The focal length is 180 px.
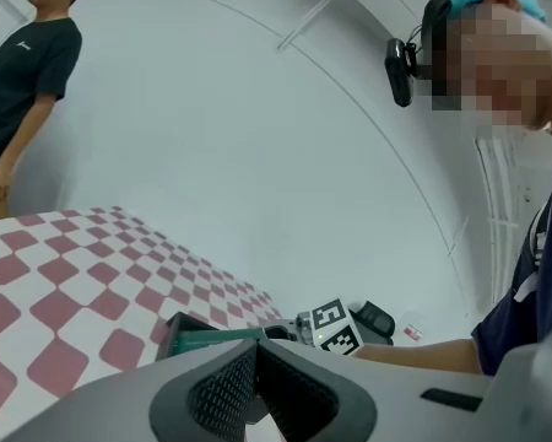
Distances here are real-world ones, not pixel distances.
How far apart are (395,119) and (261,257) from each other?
4.698 feet

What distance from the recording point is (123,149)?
74.3cm

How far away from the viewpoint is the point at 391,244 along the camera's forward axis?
4.493 ft

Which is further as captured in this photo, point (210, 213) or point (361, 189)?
point (361, 189)

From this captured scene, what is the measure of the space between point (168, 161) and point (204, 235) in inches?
16.65

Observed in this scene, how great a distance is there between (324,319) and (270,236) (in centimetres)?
79.7

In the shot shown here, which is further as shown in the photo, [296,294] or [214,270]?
[296,294]

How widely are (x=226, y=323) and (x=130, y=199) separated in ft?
2.58

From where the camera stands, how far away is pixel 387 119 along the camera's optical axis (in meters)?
1.23

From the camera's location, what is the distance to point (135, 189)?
788 mm

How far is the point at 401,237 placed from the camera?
1.40m

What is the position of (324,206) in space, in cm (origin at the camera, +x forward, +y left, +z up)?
(113.1, -29.6, 8.8)

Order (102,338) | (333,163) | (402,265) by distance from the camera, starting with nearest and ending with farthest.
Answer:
(102,338)
(333,163)
(402,265)

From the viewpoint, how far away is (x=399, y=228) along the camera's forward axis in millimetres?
1376

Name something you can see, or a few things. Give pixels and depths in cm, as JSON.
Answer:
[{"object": "white wall", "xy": [233, 140], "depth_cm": 92.6}]

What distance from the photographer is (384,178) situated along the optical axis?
126.5cm

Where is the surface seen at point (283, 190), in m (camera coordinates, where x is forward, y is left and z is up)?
(1.041, -0.045, 0.169)

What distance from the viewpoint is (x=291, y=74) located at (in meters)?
0.98
